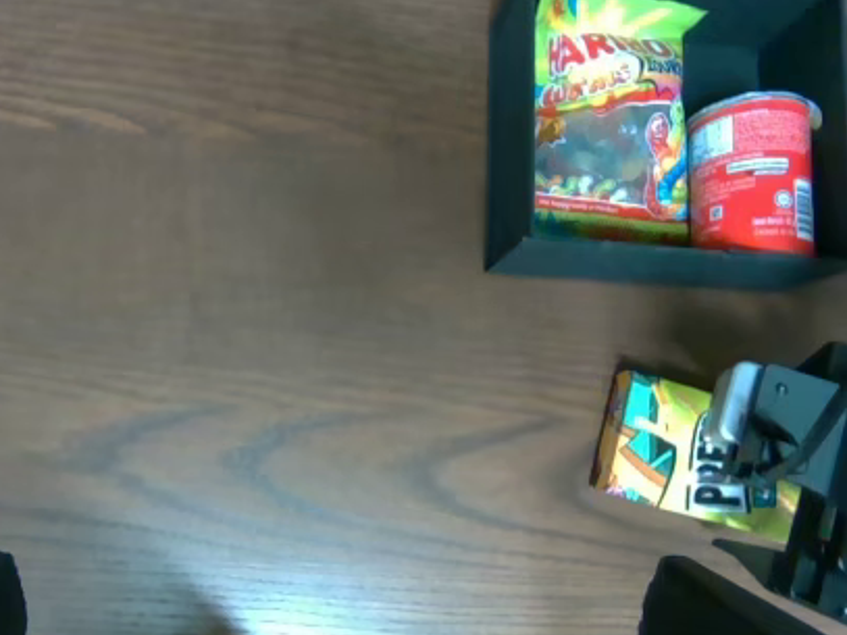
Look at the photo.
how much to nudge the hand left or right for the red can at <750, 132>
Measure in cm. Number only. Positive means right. 25.1
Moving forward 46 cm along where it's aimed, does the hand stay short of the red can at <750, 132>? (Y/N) N
